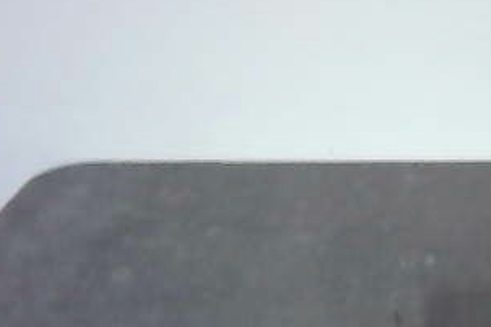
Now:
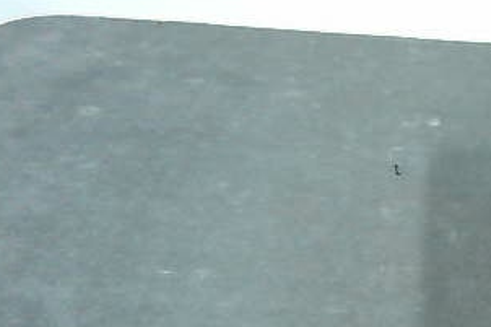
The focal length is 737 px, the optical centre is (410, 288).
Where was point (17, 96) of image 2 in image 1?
[55, 263]
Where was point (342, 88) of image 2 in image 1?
[345, 228]
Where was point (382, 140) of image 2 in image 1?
[384, 286]
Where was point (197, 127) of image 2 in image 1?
[218, 285]
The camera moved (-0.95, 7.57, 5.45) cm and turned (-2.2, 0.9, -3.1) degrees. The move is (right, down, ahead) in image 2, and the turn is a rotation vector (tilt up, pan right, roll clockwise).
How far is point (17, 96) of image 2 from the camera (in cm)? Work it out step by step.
Same point in image 1: (55, 263)
Lens distortion: small
With the camera's turn undone = (55, 263) rotated by (2.2, -0.9, 3.1) degrees = (42, 215)
Shift in y = 215 − 96 = 119 px
Pixels from centre = 215 − 288 = -73 px
Depth = (focal length × move down − pixels from centre × move ahead) / shift = (737 × 7.57 − (-73) × 5.45) / 119 = (5579.09 − (-397.85)) / 119 = 5976.94 / 119 = 50.2 cm
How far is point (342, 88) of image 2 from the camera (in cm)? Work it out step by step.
Same point in image 1: (345, 228)
Lens distortion: small
With the camera's turn undone = (345, 228) rotated by (2.2, -0.9, 3.1) degrees = (337, 196)
Shift in y = 196 − 88 = 108 px
Pixels from centre = 196 − 288 = -92 px
Depth = (focal length × move down − pixels from centre × move ahead) / shift = (737 × 7.57 − (-92) × 5.45) / 108 = (5579.09 − (-501.4)) / 108 = 6080.49 / 108 = 56.3 cm
